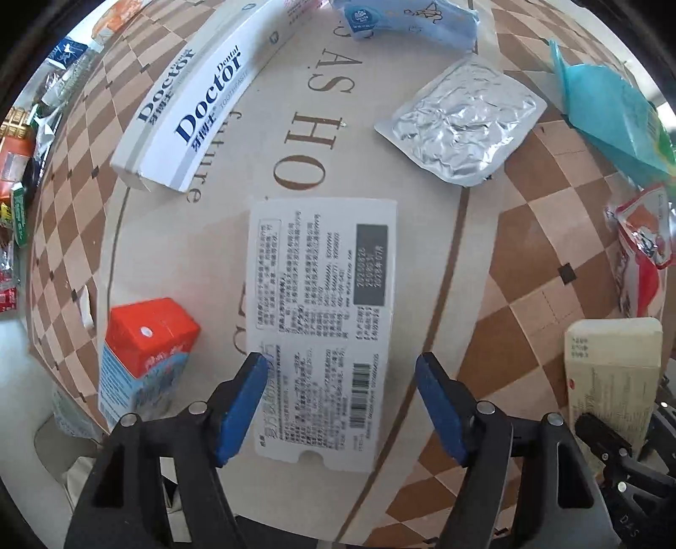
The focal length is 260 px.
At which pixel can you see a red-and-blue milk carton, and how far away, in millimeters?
(143, 354), 91 millimeters

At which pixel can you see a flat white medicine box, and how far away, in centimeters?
(325, 320), 11.4 centimeters

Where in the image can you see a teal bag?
(609, 123)

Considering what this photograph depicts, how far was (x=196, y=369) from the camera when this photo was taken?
0.450 ft

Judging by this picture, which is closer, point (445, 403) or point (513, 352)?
point (445, 403)

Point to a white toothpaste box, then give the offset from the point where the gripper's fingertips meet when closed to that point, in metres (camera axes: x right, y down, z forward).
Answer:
(198, 110), offset (-0.088, -0.145, -0.016)

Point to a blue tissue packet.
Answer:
[410,21]

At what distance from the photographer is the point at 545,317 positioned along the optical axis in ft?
0.381

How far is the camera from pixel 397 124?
11.7cm

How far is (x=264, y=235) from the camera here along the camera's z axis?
0.117 meters

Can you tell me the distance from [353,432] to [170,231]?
0.516 ft

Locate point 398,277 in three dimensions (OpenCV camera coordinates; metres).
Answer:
(0.028, -0.005, 0.123)

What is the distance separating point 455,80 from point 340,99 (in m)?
0.074

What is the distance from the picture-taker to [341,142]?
121mm

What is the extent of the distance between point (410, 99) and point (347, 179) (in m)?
0.065

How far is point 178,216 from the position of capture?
13.2cm

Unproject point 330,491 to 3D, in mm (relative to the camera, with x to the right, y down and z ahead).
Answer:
(-7, 137, 135)

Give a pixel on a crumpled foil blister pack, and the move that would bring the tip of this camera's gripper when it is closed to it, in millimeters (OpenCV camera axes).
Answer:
[460,126], offset (66, -124, -18)

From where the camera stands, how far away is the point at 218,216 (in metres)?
0.130

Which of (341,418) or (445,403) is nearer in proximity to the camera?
(445,403)

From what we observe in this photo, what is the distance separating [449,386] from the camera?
85mm
